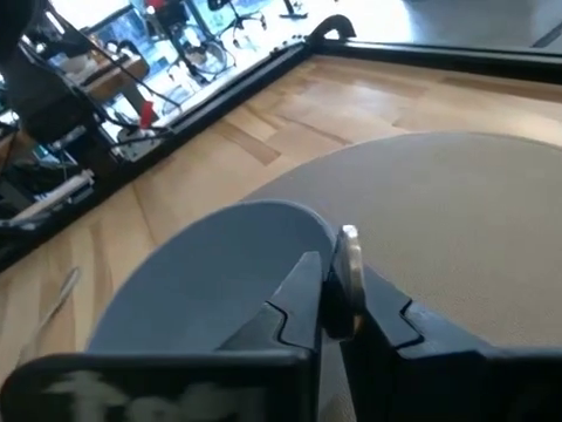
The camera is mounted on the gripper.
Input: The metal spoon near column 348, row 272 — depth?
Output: 0.083 m
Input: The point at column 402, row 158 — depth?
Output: 0.320 m
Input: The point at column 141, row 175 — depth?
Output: 0.562 m
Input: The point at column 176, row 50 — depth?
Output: 3.918 m
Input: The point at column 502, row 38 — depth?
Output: 2.006 m
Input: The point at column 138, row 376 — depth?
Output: 0.034 m
